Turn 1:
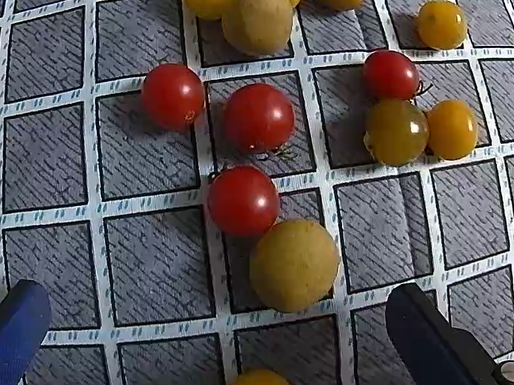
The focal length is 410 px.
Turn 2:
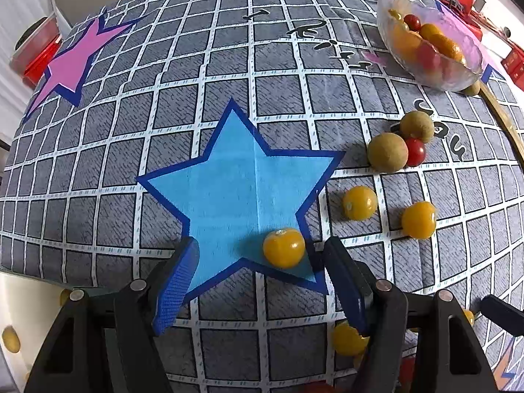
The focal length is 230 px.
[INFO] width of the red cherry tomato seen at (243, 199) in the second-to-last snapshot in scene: 2.1 centimeters.
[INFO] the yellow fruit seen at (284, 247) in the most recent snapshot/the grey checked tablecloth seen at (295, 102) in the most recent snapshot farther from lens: The grey checked tablecloth.
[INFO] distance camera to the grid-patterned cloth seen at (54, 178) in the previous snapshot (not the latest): 13.1 centimeters.
